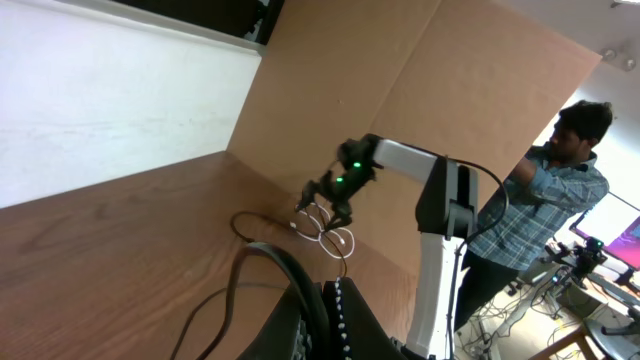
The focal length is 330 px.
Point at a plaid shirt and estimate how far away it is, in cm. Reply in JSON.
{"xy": [567, 189], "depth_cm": 128.5}
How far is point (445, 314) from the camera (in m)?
0.521
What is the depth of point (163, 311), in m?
0.553
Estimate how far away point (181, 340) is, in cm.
52.6
